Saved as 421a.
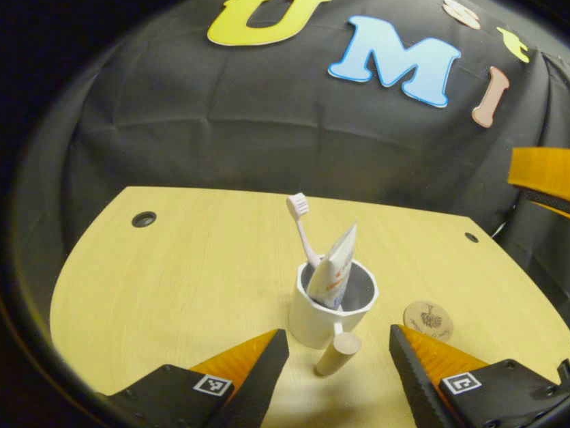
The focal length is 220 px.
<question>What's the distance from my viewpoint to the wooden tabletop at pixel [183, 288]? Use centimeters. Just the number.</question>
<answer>28.0</answer>
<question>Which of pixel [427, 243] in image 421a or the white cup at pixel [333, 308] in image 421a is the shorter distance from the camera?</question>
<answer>white cup at pixel [333, 308] in image 421a</answer>
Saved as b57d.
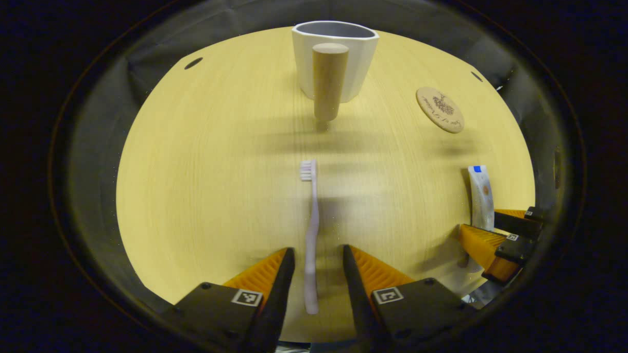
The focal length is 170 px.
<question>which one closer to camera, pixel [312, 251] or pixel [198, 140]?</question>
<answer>pixel [312, 251]</answer>
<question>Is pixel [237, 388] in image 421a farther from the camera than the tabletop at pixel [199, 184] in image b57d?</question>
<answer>no</answer>
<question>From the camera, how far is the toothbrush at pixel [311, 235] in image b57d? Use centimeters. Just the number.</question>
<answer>13.1</answer>
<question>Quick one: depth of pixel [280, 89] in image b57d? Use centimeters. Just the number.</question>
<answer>17.0</answer>
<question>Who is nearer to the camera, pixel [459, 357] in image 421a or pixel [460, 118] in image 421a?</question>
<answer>pixel [459, 357] in image 421a</answer>
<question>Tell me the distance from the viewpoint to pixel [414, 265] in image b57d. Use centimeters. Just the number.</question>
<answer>12.2</answer>
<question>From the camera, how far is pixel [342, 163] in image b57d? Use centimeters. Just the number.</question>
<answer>14.7</answer>
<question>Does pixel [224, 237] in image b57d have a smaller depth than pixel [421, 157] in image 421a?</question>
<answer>yes</answer>
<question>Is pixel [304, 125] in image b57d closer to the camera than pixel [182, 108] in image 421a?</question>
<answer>yes</answer>
